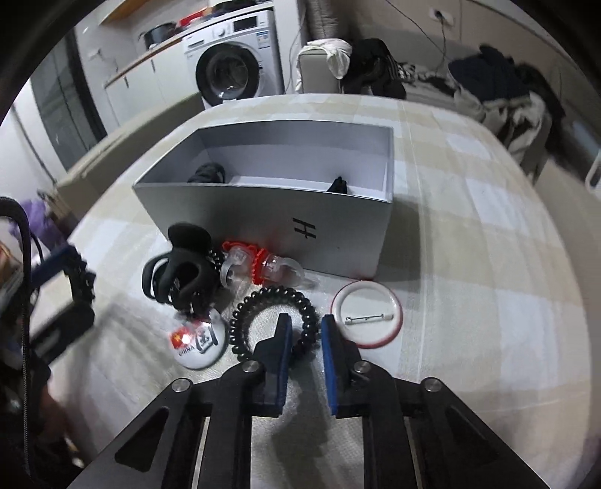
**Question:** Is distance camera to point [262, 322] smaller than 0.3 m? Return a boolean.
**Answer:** True

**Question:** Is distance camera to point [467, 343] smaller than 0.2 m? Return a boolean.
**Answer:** True

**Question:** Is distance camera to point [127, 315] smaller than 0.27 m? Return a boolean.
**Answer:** True

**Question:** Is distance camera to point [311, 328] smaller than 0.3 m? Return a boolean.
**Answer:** True

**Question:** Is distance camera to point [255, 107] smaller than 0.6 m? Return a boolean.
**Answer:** True

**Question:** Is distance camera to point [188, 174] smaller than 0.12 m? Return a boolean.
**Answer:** False

